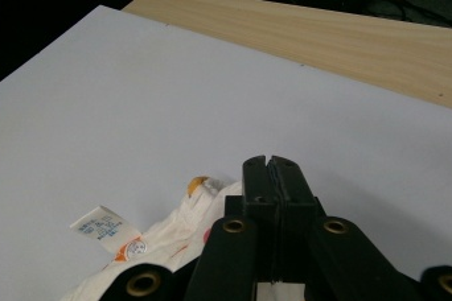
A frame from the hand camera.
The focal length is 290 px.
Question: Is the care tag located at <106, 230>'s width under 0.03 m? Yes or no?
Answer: Yes.

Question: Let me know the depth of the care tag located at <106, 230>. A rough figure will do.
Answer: That's 0.15 m.

